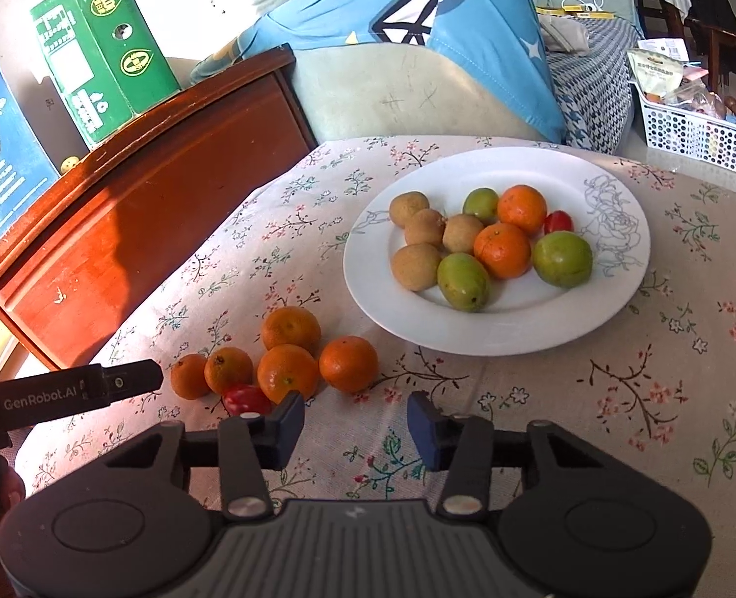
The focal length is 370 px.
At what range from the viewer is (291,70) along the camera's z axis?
1.361 ft

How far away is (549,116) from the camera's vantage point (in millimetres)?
281

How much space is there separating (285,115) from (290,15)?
0.458 feet

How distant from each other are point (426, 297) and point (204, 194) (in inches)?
12.21

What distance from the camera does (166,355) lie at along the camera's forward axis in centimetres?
26.8

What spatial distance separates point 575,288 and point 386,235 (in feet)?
0.441

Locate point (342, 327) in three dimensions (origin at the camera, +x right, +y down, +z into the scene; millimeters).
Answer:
(-16, 18, 222)

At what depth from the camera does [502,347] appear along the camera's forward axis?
160 millimetres

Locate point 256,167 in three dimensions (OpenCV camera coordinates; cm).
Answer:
(-13.9, -16.8, 42.6)

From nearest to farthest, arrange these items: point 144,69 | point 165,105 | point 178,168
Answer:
point 144,69 < point 165,105 < point 178,168

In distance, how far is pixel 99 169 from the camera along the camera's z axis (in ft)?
0.894

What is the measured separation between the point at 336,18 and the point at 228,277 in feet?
1.000

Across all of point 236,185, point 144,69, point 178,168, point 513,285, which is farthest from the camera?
point 236,185

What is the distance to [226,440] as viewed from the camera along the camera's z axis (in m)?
0.077

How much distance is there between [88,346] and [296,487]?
32.4 cm

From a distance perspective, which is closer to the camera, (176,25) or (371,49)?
(371,49)

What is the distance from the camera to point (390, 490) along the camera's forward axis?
0.141 m

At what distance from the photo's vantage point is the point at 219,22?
0.504 meters

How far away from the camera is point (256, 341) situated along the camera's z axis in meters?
0.243

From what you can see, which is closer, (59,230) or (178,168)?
(59,230)

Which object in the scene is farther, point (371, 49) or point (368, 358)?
point (371, 49)

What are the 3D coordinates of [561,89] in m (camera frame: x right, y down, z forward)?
(0.219, -0.238, 0.321)

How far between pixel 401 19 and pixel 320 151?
0.211 m
